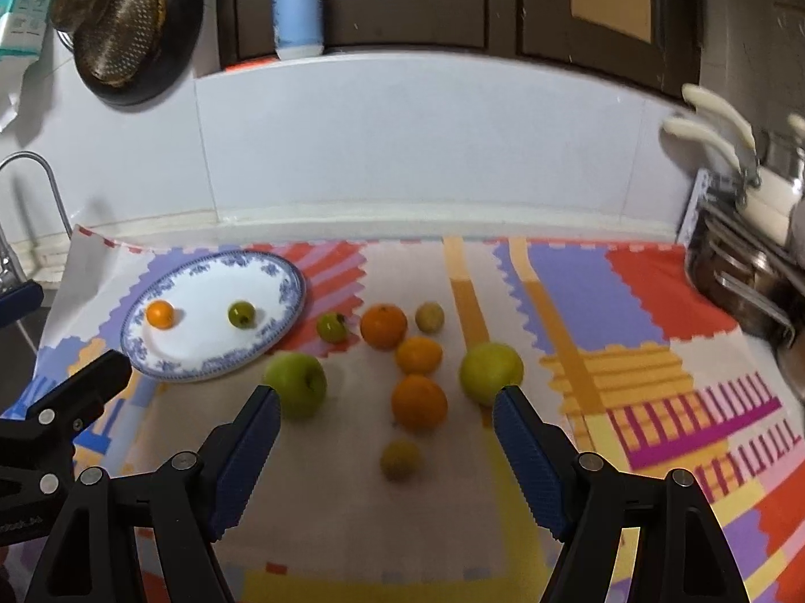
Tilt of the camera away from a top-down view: 52 deg
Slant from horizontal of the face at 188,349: 6 deg
